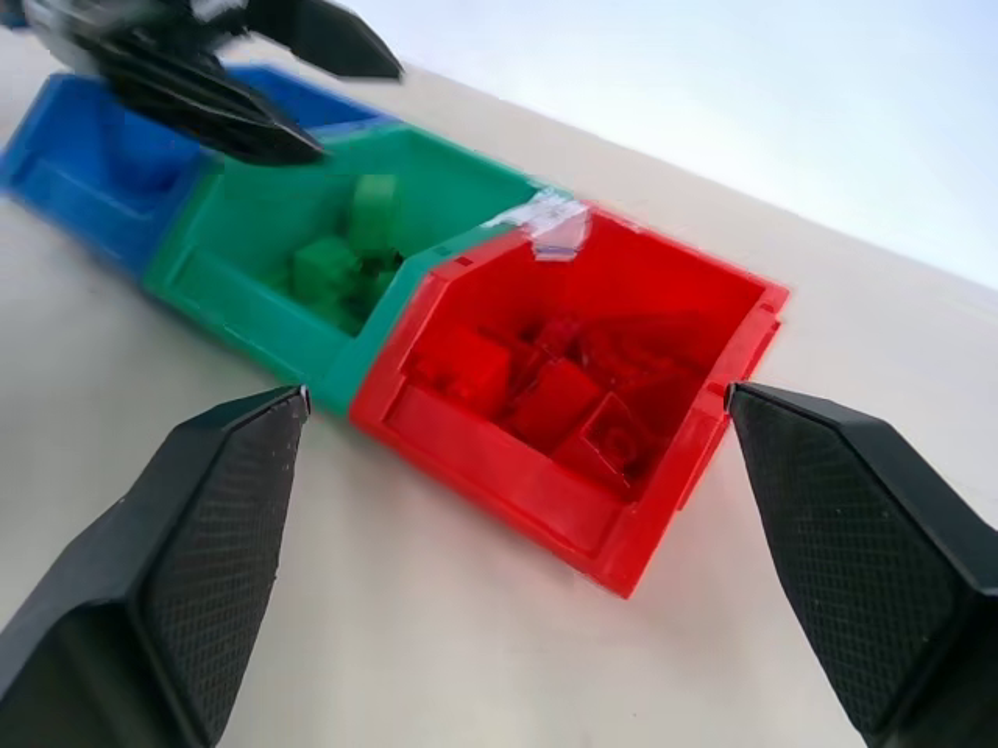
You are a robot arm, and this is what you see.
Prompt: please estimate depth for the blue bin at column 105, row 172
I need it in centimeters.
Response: 33.6 cm.

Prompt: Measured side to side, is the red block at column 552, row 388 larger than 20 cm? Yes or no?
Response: No.

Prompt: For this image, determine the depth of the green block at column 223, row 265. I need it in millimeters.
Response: 262 mm.

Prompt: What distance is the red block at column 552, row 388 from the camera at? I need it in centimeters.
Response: 24.4 cm.

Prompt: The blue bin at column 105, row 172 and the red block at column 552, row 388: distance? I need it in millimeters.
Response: 279 mm.

